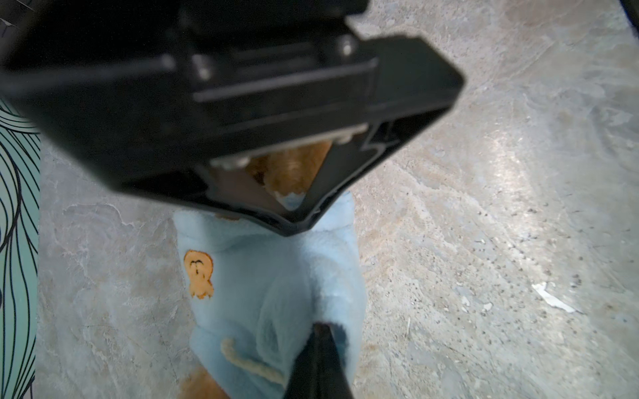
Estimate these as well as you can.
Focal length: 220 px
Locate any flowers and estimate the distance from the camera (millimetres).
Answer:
I can't spot any flowers.
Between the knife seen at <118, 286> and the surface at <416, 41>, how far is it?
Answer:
I don't see a knife.
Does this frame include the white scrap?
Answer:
Yes.
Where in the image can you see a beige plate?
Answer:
I'd need a view that shows the beige plate, and this one doesn't.
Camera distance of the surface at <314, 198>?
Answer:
84 mm.
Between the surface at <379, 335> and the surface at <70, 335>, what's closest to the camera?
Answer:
The surface at <379, 335>.
